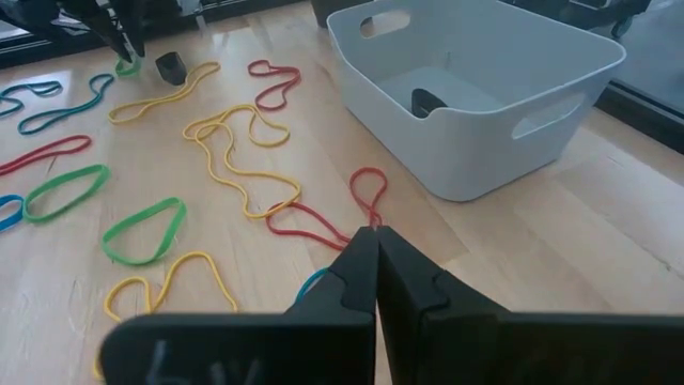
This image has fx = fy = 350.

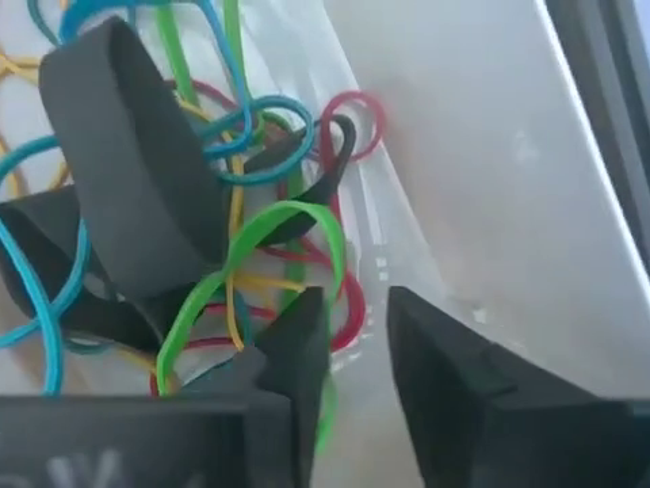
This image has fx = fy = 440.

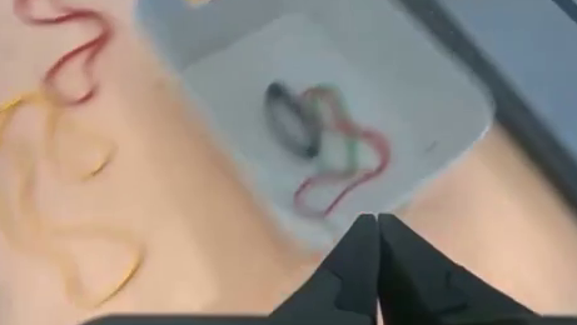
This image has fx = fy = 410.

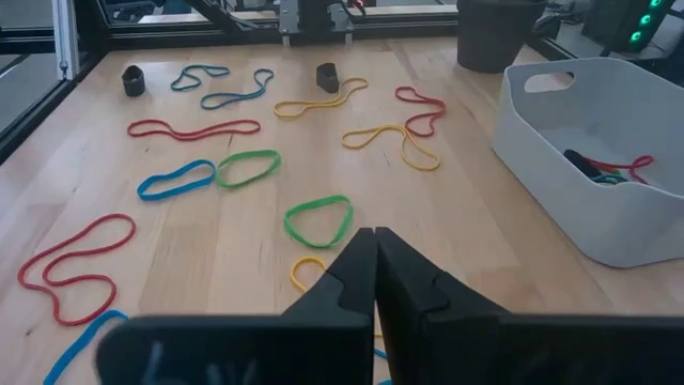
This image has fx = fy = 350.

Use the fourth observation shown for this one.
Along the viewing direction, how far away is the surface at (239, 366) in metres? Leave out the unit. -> 0.04
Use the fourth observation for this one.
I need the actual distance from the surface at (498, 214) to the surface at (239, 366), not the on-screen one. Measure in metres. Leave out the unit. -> 0.31
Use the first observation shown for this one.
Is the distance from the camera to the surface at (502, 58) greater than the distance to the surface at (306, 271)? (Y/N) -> Y
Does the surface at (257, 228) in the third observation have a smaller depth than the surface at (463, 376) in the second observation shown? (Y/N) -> N
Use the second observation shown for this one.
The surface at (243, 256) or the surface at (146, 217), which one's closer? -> surface at (146, 217)
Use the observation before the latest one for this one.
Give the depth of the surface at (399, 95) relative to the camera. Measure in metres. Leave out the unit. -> 0.29
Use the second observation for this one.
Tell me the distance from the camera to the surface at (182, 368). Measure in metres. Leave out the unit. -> 0.14
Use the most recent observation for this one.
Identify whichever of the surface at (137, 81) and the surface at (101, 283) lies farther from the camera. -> surface at (137, 81)
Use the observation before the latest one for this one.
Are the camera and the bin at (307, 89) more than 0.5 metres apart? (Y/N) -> N
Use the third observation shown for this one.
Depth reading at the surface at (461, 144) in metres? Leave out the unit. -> 0.23
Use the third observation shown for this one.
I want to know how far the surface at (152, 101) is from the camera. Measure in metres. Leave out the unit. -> 0.32
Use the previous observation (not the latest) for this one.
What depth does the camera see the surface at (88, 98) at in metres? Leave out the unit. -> 0.32
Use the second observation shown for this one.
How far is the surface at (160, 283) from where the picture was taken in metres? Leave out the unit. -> 0.10
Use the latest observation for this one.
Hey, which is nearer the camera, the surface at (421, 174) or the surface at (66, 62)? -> surface at (421, 174)
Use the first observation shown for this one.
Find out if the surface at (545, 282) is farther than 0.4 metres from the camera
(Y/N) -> N
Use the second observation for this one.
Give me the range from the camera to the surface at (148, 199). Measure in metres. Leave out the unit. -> 0.10
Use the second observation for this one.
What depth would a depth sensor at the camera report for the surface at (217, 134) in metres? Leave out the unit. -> 0.14
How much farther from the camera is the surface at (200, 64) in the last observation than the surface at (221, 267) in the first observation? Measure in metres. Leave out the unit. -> 0.31
